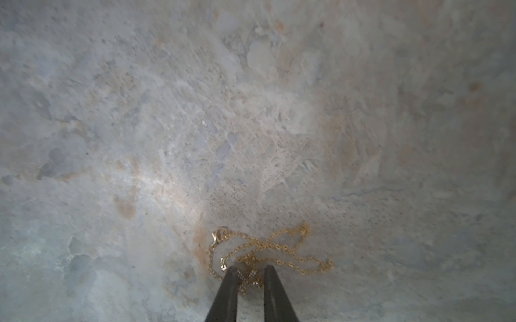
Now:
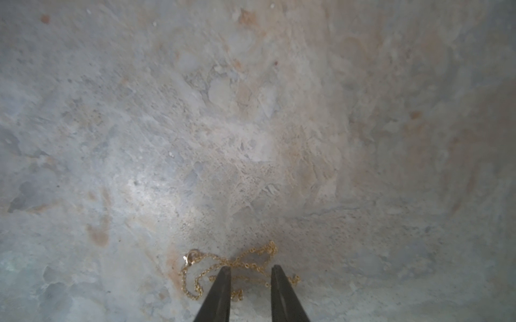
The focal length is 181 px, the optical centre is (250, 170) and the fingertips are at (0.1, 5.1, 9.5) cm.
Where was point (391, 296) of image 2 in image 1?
[432, 290]
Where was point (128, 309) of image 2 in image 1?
[152, 286]
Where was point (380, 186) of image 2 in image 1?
[428, 167]
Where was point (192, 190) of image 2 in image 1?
[224, 163]
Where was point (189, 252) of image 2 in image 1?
[217, 229]
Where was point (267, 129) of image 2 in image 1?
[308, 99]
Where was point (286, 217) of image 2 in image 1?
[322, 196]
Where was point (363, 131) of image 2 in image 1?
[414, 103]
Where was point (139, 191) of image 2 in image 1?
[168, 162]
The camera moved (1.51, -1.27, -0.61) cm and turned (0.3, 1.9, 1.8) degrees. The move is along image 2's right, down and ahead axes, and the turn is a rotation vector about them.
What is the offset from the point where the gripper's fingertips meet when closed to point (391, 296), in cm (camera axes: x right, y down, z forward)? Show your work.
Same point in image 1: (432, 290)
Lens distortion: small
Without the rotation = (432, 290) rotated by (-0.3, -1.9, -1.8) degrees = (424, 282)
Parallax in x = 424 - 391 = 33 px
Pixels from centre = 424 - 250 = 174 px
Depth = (focal length · move right - pixels from centre · move ahead) / parallax = (181 · 1.51 - 174 · (-0.61)) / 33 = (273.31 - (-106.14)) / 33 = 379.45 / 33 = 11.5 cm
Right of the camera ≈ 9.0 cm
Down from the camera ≈ 7.5 cm
From the fingertips = (right, down, depth) - fingertips = (9.0, 7.5, 11.5) - (0.1, 5.1, 9.5) = (8.9, 2.4, 2.0) cm
Between the fingers? no
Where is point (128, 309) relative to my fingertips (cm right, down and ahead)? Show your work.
Same point in image 1: (152, 286)
Lens distortion: small
Without the rotation = (152, 286) rotated by (-0.3, -1.9, -1.8) degrees = (148, 293)
Parallax in x = 148 - 128 = 20 px
Pixels from centre = 148 - 250 = -102 px
Depth = (focal length · move right - pixels from centre · move ahead) / parallax = (181 · 1.51 - (-102) · (-0.61)) / 20 = (273.31 - 62.22) / 20 = 211.09 / 20 = 10.6 cm
Right of the camera ≈ -7.1 cm
Down from the camera ≈ 7.6 cm
From the fingertips = (right, down, depth) - fingertips = (-7.1, 7.6, 10.6) - (0.1, 5.1, 9.5) = (-7.2, 2.5, 1.1) cm
Between the fingers? no
